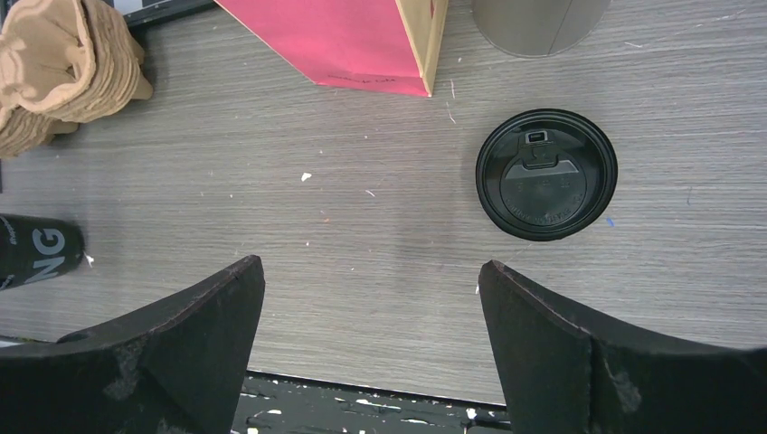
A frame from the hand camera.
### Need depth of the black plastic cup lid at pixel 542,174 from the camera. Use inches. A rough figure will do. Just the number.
11

